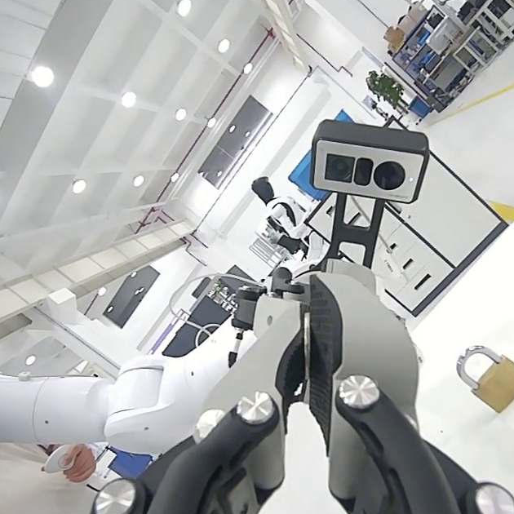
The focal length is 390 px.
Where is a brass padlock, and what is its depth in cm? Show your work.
Pixel: (498, 387)
Edge pixels: (474, 394), (504, 356)
Size in the image = √((504 - 474)² + (394 - 356)²) = 48 px
Real size ≈ 4.3 cm
Depth = focal length · real size / size in the image = 390 · 4.3 / 48 = 34.9 cm
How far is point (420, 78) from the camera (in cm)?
524.5
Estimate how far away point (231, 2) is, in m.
5.005
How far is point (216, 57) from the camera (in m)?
5.502
